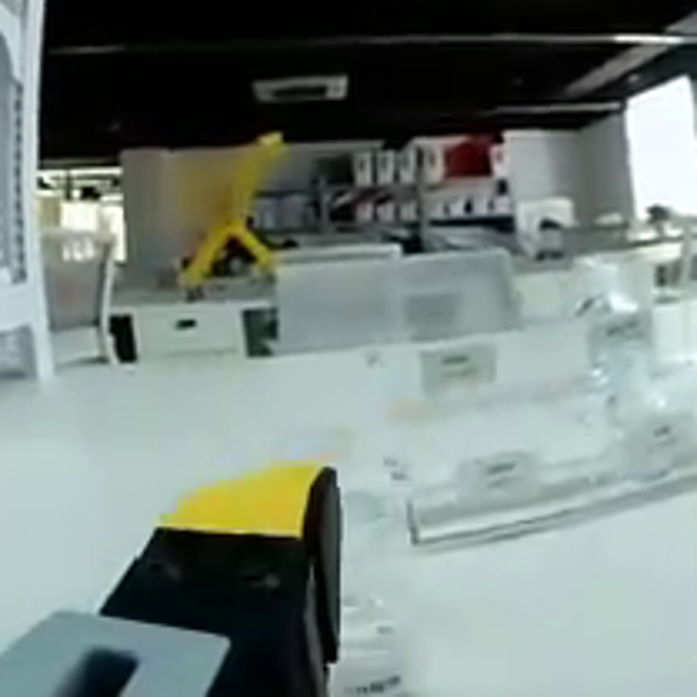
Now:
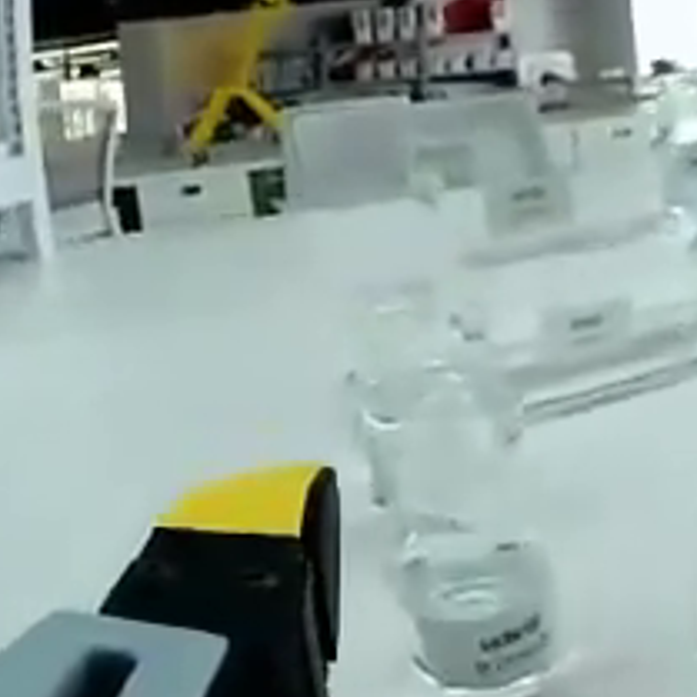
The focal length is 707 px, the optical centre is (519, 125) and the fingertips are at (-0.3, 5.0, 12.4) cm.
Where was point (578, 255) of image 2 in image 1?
[520, 406]
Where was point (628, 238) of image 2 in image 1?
[560, 394]
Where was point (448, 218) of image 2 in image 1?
[433, 360]
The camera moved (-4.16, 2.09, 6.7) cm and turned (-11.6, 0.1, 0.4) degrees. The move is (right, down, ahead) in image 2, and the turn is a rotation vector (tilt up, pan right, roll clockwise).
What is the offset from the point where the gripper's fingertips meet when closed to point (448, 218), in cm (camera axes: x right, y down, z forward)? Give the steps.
Match in image 1: (433, 360)
Lens distortion: too large to triangulate
Estimated depth ~ 38.3 cm
Right of the camera = (x - centre x) * depth / focal length = (448 - 519) * 38.3 / 707 = -3.8 cm
Down from the camera = (y - centre y) * depth / focal length = (218 - 125) * 38.3 / 707 = 5.0 cm
Offset = (right, down, depth) - fingertips = (-3.8, 5.0, 38.3) - (-0.3, 5.0, 12.4) = (-3.5, 0.0, 25.9) cm
Between the fingers? no
